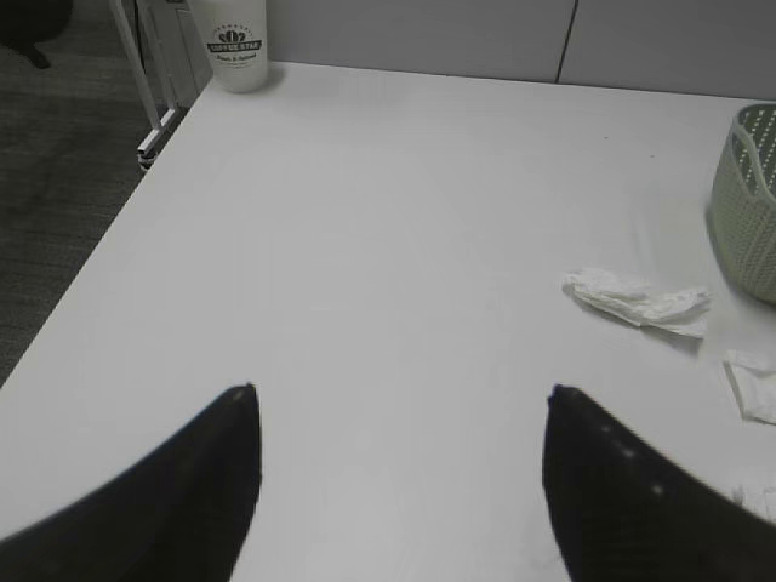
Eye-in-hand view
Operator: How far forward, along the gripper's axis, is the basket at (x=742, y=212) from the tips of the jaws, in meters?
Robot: About 0.334 meters, forward only.
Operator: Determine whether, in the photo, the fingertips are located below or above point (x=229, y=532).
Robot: The fingertips appear above point (x=229, y=532) in the photo.
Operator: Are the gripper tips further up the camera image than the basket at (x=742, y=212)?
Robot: No.
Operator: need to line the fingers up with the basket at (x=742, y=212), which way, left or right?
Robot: right
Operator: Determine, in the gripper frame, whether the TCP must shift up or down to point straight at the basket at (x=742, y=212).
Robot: It's down in the gripper's frame.
